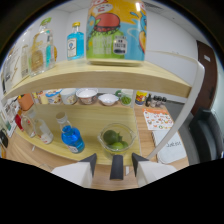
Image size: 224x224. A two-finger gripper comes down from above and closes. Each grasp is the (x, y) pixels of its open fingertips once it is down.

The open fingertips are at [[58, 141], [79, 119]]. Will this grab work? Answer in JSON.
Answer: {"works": true}

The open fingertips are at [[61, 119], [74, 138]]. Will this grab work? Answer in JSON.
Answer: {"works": true}

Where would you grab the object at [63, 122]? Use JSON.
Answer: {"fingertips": [[54, 136], [80, 122]]}

